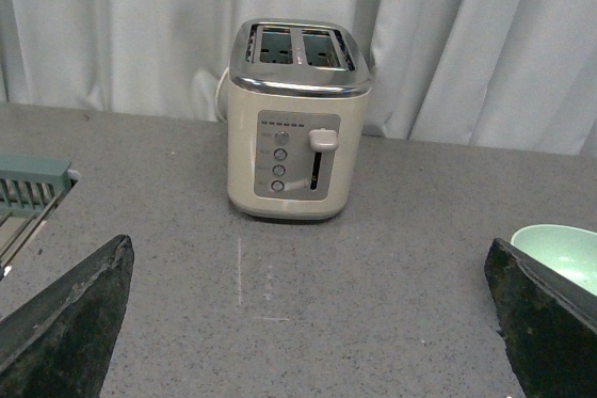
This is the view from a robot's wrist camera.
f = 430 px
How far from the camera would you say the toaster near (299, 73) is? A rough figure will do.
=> 17 inches
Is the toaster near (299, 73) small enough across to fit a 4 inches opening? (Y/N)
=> N
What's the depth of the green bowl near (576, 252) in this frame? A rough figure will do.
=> 18 inches
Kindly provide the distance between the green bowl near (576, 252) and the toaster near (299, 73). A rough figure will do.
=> 14 inches
